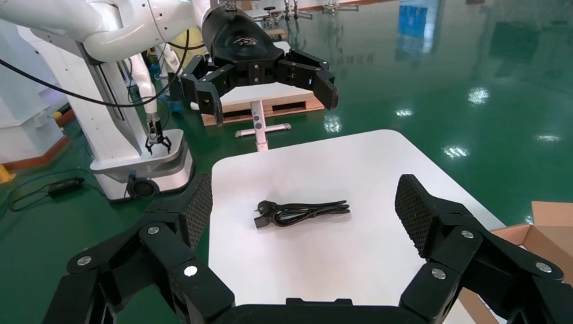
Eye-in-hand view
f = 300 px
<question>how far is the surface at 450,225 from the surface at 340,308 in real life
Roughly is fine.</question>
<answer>6 cm</answer>
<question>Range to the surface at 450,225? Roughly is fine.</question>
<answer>11 cm</answer>
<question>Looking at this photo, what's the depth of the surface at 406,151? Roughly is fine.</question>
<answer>82 cm</answer>
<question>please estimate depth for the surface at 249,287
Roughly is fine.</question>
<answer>50 cm</answer>
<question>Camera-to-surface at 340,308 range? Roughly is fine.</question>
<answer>7 cm</answer>
